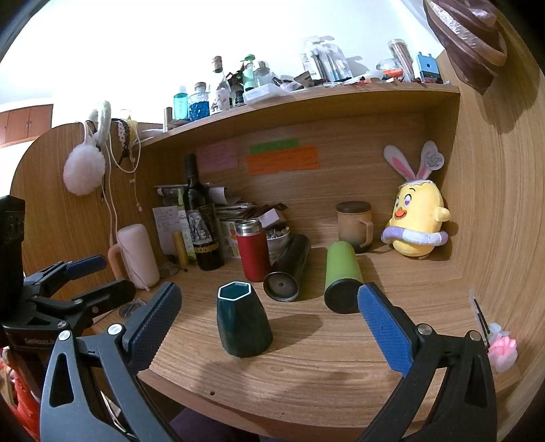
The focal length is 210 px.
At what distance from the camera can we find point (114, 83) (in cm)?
71.6

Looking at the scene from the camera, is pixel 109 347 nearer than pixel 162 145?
Yes

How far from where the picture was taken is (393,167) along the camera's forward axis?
1.516 ft

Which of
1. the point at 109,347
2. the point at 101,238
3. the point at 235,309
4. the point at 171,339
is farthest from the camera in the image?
the point at 101,238

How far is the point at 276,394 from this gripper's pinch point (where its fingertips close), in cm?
15.8

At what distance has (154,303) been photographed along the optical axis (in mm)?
82

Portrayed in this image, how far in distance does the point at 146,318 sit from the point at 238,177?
0.589 metres

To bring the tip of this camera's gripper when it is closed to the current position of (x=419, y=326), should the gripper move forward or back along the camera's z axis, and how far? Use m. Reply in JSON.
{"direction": "back", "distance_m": 0.067}

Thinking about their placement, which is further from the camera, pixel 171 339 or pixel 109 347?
pixel 171 339

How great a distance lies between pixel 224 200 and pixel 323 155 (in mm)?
289

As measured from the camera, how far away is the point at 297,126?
52.4 cm

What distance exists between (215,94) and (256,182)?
0.294 metres

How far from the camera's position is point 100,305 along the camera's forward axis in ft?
0.331

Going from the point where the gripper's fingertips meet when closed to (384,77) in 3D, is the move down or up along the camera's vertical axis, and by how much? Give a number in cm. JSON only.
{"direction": "up", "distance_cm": 30.2}

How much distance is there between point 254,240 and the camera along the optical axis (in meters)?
0.412

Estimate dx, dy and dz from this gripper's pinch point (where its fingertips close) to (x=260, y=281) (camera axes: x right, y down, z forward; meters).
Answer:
(-0.018, 0.081, 0.308)

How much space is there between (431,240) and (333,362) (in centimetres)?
30.2

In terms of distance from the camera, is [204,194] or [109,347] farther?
[204,194]

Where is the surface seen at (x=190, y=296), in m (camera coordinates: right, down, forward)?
(-0.163, 0.149, 0.402)

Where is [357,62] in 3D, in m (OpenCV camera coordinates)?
(0.252, -0.463, 0.419)

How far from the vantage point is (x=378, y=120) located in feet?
1.457

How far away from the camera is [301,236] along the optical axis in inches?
19.69

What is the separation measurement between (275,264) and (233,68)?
615 mm

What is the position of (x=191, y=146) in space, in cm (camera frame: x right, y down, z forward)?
(-25.4, -26.1, 62.3)

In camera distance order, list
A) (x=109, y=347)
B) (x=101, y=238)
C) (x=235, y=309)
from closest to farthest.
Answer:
(x=109, y=347) < (x=235, y=309) < (x=101, y=238)

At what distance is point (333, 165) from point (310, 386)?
502 millimetres

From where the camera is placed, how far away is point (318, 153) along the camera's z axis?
0.531 meters
